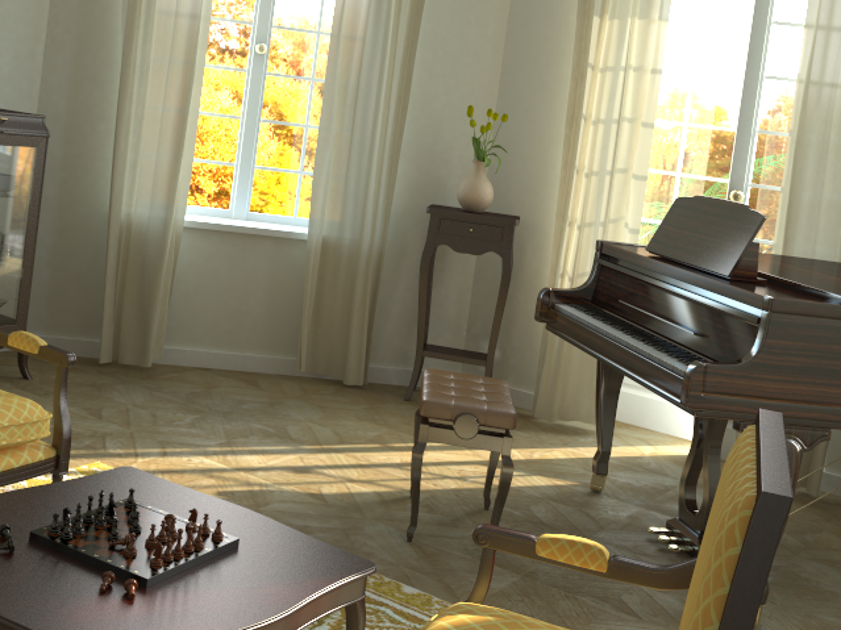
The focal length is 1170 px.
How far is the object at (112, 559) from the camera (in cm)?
283.2
